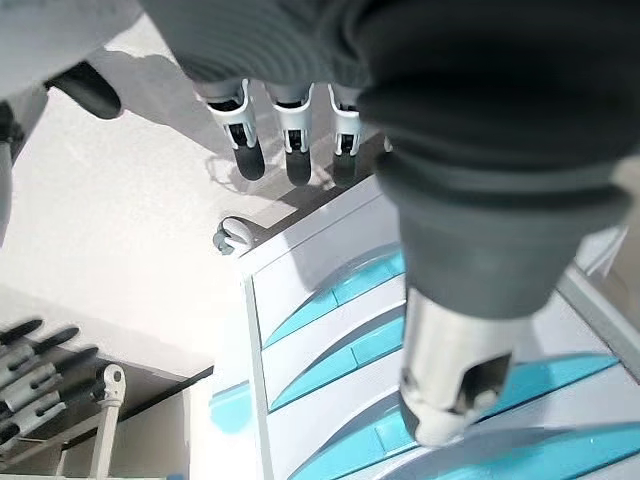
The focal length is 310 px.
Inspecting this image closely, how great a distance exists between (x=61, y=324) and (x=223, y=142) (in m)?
0.80

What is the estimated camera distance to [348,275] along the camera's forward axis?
1.819 feet

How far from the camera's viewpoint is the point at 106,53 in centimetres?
56.0

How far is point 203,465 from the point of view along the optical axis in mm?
1227

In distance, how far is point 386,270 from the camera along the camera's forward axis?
0.52 meters

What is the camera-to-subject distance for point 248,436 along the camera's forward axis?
0.56 metres

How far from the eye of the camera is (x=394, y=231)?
1.818 ft

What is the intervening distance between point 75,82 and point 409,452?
0.77 metres

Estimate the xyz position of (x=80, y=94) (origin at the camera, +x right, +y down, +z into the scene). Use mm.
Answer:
(-416, -300, 557)

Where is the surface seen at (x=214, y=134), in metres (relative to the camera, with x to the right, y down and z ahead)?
(-0.223, -0.288, 0.695)

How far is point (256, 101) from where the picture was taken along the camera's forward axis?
66.6 centimetres

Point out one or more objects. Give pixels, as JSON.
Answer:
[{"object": "drawer fronts", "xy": [340, 341]}]

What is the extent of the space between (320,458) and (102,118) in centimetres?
71.7

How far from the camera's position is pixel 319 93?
674 mm
